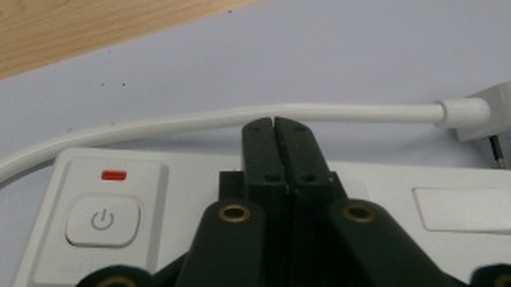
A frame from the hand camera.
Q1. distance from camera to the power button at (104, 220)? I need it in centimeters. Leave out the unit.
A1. 9.9

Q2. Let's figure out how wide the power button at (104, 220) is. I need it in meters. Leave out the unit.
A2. 0.018

